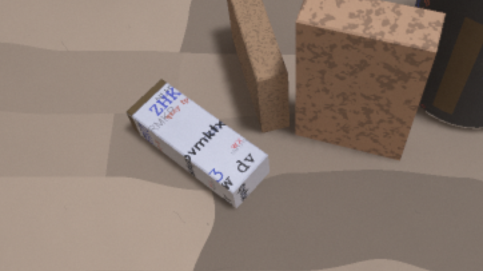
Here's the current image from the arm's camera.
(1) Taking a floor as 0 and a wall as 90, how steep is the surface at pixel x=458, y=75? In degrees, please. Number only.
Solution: 90
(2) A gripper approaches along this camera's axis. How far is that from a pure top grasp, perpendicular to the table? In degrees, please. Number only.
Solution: 30
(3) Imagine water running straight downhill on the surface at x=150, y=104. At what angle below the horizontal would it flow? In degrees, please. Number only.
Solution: 0
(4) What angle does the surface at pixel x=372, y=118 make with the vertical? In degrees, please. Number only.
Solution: 0
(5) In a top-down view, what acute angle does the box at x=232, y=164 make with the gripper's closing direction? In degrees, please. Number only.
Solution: 40
